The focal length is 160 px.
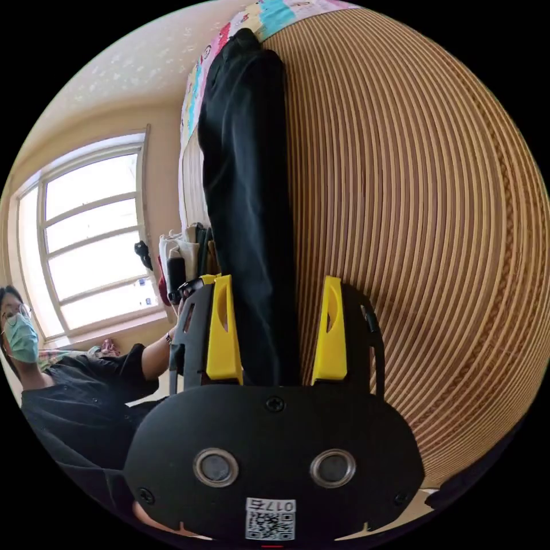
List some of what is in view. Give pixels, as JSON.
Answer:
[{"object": "bright paned window", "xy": [91, 252]}]

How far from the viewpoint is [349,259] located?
0.15 meters
